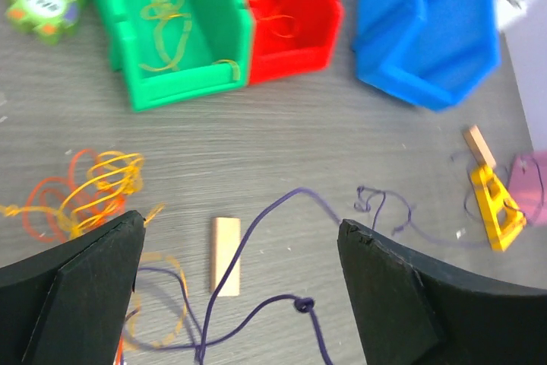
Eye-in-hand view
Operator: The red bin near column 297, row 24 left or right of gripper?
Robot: right
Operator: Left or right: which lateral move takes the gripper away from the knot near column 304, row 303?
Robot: left
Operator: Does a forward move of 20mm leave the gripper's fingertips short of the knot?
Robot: yes
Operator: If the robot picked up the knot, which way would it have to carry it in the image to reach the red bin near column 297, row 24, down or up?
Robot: up
